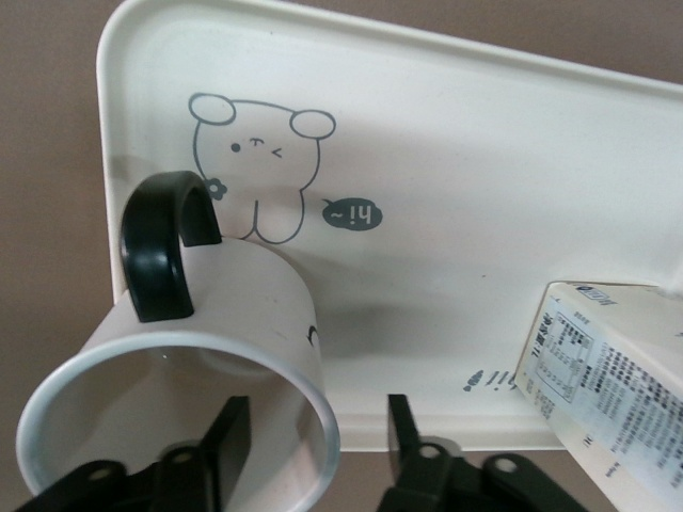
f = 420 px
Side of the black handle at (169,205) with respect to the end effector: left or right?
Looks like left.

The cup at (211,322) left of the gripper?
yes

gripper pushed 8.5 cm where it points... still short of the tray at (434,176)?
no

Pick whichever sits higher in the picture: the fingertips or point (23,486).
In the picture, the fingertips appear higher than point (23,486).

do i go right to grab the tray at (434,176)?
yes

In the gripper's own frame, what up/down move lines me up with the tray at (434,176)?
Go 9.8 cm up.

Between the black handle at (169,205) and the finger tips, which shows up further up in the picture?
The black handle at (169,205) is further up in the picture.

